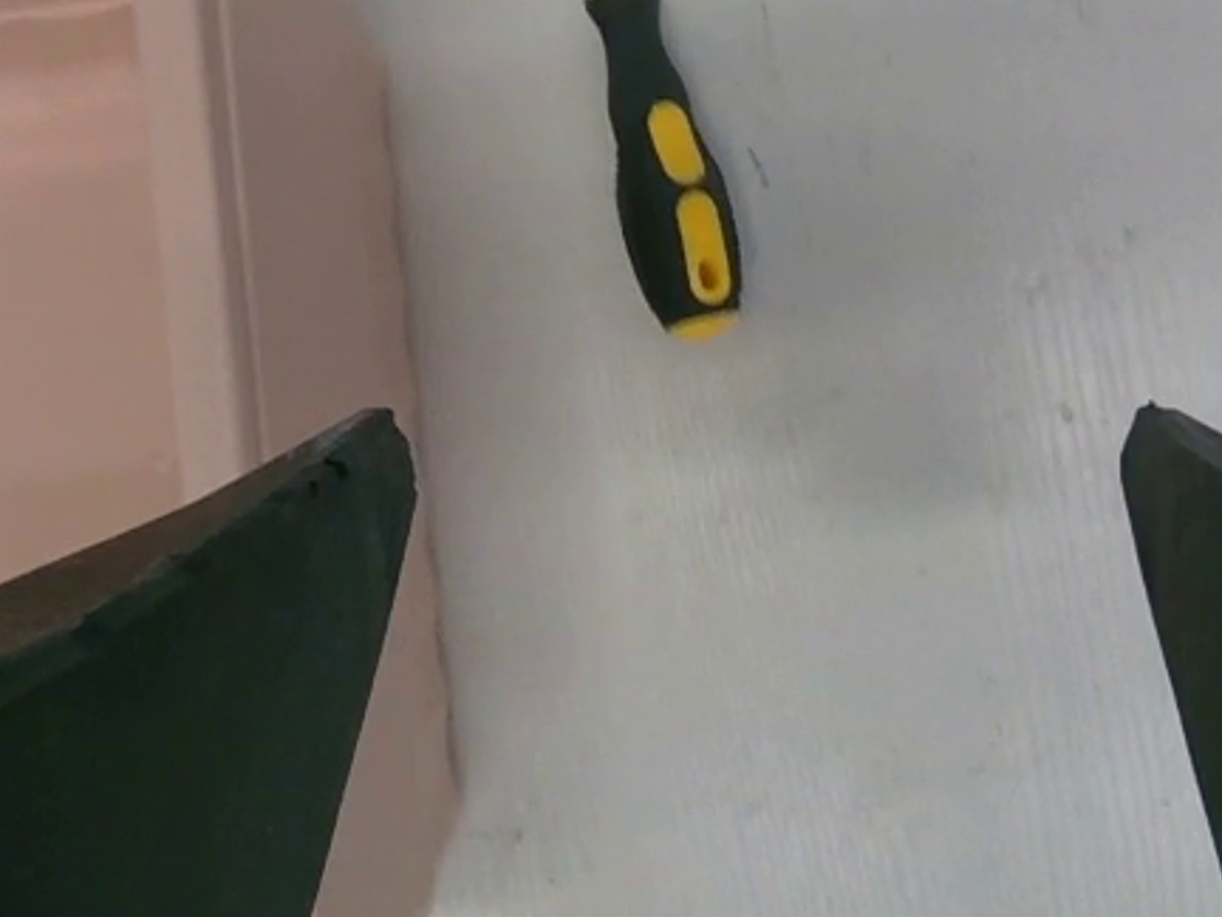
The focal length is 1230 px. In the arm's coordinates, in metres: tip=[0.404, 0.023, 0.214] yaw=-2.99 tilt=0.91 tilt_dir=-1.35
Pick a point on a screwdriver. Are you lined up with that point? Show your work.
Screwdriver: pixel (668, 176)
Where the gripper would land if lowered vertically: (841, 359)
Gap right in the picture ≈ -0.044 m
Gap up in the picture ≈ 0.048 m
Picture right, in the arm's axes = (cos(yaw), sin(yaw)) = (cos(-2.99), sin(-2.99)) = (-0.989, -0.151)
Picture up, in the arm's axes = (-sin(yaw), cos(yaw)) = (0.151, -0.989)
Move = gap right · picture right + gap up · picture up = -0.044 · (-0.989, -0.151) + 0.048 · (0.151, -0.989) = (0.051, -0.041) m
Goal = tip + move = (0.404, 0.023) + (0.051, -0.041) = (0.455, -0.018) m
Length of the move = √(0.051² + (-0.041)²) = 0.065 m
Lined up (within 0.02 m)? 0.065 ≥ 0.02, so no
